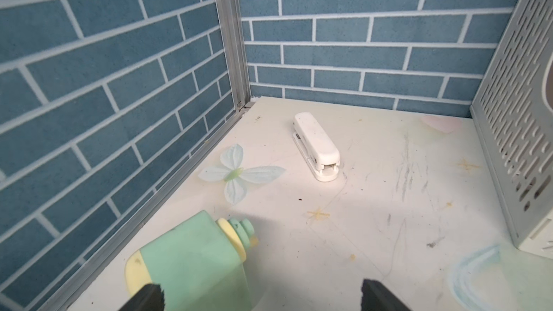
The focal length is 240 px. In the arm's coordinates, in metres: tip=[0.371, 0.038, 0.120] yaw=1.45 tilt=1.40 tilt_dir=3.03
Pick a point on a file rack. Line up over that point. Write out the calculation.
File rack: at (515, 108)
Spot straight below the gripper: below the image
Gap right in the image ≈ 0.274 m
Gap up in the image ≈ 0.183 m
Image right, in the arm's axes = (cos(yaw), sin(yaw)) = (cos(1.45), sin(1.45)) = (0.121, 0.993)
Image up, in the arm's axes = (-sin(yaw), cos(yaw)) = (-0.993, 0.121)
Move = gap right · image right + gap up · image up = 0.274 · (0.121, 0.993) + 0.183 · (-0.993, 0.121) = (-0.149, 0.294) m
New position = tip + move = (0.371, 0.038) + (-0.149, 0.294) = (0.222, 0.332) m
Distance to move = √((-0.149)² + 0.294²) = 0.330 m
Lined up to begin with (within 0.02 m)? 0.330 ≥ 0.02, so no
